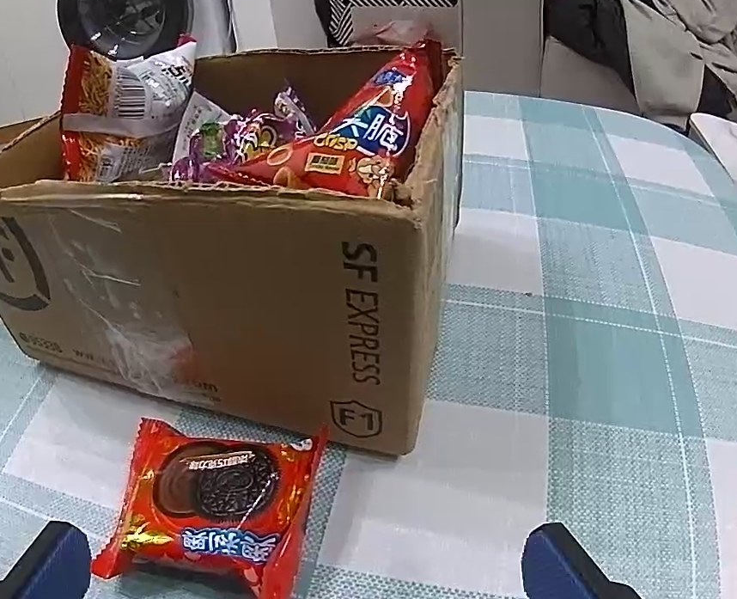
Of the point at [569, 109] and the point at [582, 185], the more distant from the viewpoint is the point at [569, 109].
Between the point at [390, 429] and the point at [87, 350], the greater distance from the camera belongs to the point at [87, 350].
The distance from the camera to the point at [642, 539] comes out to 17.0 cm.
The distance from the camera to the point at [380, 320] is 15.1 cm.
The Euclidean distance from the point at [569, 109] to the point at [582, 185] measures 15.9 cm.
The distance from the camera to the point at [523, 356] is 24.2 cm.
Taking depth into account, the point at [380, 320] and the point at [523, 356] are 11.6 cm apart.
